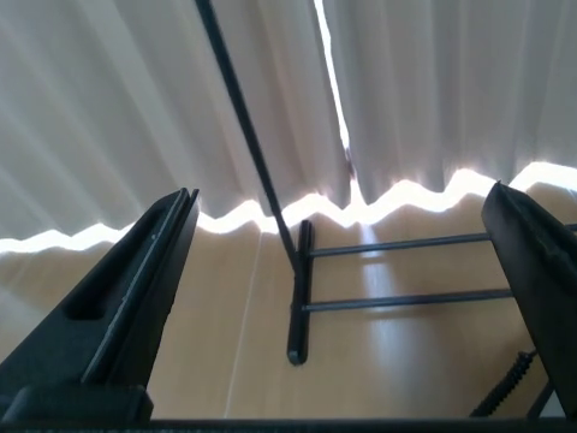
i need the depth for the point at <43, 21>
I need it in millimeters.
802 millimeters
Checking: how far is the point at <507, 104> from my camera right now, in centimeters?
79.8 centimeters
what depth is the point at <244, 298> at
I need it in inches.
36.3 inches
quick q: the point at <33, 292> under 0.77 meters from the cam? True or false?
false
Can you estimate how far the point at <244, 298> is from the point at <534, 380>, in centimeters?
60.2 centimeters
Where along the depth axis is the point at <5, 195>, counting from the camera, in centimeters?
118.4 centimeters
